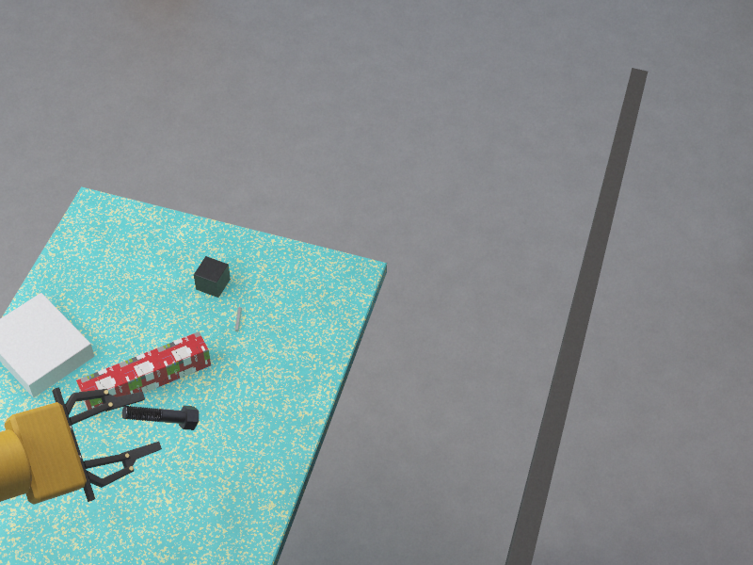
(1) Tell me the distance between the camera and the box at pixel (40,345).
Options: 176 cm | 122 cm
Solution: 176 cm
(2) farther from camera: the bolt at pixel (181,417) than the cube at pixel (212,276)?
Options: Yes | No
Solution: No
(3) Compare the spot at pixel (372,398) with the spot at pixel (103,492): which one is closer to the camera?
Options: the spot at pixel (103,492) | the spot at pixel (372,398)
Solution: the spot at pixel (103,492)
(4) Which is at less depth: the spot at pixel (402,221) or the spot at pixel (265,438)?
Options: the spot at pixel (265,438) | the spot at pixel (402,221)
Solution: the spot at pixel (265,438)
(5) What is the distance between the camera and the spot at pixel (472,330)?
Options: 299 cm | 494 cm | 181 cm | 109 cm
Solution: 299 cm
(6) depth of the spot at pixel (58,508)
Options: 351 cm | 164 cm
Solution: 164 cm
(7) If I drew a straight line from the spot at pixel (402,221) to the box at pixel (40,345), how long would it be?
Options: 71 cm | 15 cm | 33 cm | 156 cm
Solution: 156 cm
(8) Say the depth of the spot at pixel (42,327).
Options: 178 cm | 119 cm
Solution: 178 cm
